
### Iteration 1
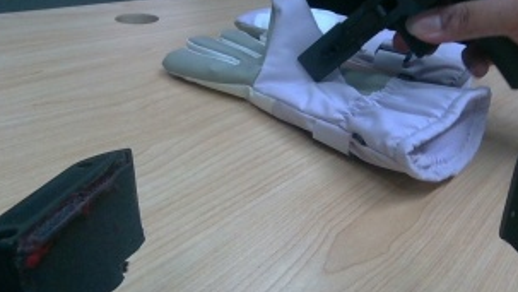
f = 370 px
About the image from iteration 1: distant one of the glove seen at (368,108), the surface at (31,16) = the surface at (31,16)
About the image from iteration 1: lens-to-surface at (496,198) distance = 8.1 in

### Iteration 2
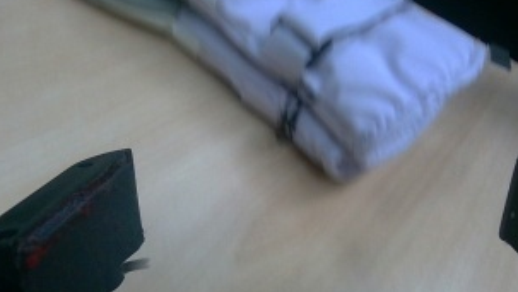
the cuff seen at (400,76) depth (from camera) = 6.7 in
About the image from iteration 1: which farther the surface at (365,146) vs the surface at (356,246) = the surface at (365,146)

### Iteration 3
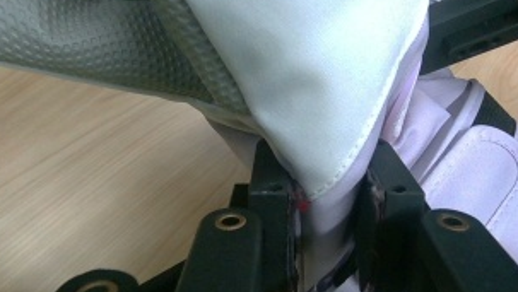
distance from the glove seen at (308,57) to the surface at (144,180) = 7.5 in
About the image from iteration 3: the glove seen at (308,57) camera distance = 2.8 in
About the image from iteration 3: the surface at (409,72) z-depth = 3.4 in
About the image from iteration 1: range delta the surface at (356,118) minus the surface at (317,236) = 1.5 in
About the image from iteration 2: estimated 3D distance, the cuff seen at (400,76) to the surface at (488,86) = 7.9 in
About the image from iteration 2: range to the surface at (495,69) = 13.4 in
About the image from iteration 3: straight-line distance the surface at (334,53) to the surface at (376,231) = 1.5 in
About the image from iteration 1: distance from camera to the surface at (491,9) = 7.7 in
